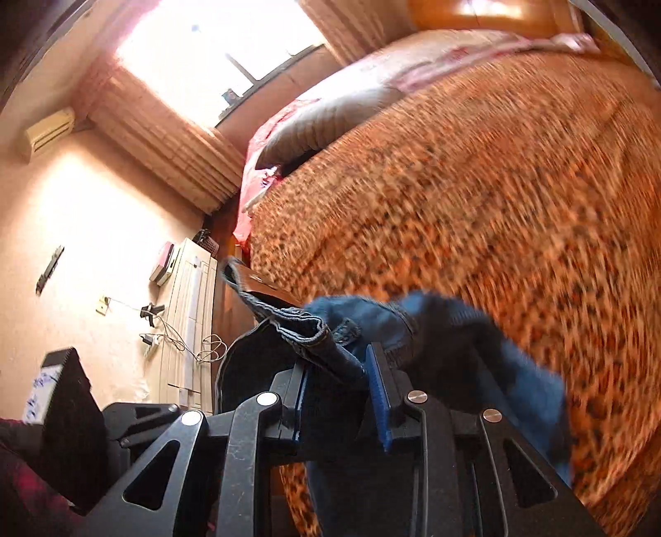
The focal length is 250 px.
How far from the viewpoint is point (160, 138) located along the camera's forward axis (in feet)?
5.89

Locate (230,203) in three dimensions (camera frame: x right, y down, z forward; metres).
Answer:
(-1.161, -0.861, 2.495)

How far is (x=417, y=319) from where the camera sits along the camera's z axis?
190 mm

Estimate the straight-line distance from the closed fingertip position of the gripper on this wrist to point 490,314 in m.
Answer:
0.19

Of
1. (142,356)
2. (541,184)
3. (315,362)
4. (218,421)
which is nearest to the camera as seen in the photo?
(218,421)

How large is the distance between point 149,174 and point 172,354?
6.996 feet

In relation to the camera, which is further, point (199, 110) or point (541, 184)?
point (199, 110)

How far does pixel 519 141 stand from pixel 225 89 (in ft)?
9.43

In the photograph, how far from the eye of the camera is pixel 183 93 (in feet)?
5.87

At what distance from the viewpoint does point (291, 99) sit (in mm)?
1991

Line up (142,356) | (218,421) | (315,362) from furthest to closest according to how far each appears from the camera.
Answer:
(142,356) > (315,362) > (218,421)

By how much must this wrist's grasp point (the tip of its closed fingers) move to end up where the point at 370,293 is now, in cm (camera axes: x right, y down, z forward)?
(4.2, -2.2, 19.2)

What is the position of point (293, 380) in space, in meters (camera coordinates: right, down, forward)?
(-0.016, 0.037, 0.090)

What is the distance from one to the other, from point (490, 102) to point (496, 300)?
1.425ft

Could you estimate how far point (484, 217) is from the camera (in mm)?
276

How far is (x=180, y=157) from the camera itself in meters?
2.02

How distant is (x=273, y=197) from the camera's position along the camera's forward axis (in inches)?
23.90

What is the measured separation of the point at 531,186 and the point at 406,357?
0.29m

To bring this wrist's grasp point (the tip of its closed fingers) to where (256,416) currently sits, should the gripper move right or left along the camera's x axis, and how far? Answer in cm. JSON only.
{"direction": "left", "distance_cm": 2.6}

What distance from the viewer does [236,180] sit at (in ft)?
7.83

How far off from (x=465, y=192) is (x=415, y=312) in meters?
0.22

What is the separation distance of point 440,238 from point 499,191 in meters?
0.11

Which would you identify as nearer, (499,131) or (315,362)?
(315,362)

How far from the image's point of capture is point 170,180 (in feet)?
7.09

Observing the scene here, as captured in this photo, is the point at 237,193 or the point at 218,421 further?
the point at 237,193

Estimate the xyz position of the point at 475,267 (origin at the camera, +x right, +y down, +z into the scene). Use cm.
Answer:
(15.9, -1.8, 25.9)

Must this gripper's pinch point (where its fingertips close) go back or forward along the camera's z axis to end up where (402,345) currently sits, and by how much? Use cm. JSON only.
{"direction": "forward", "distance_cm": 5.0}
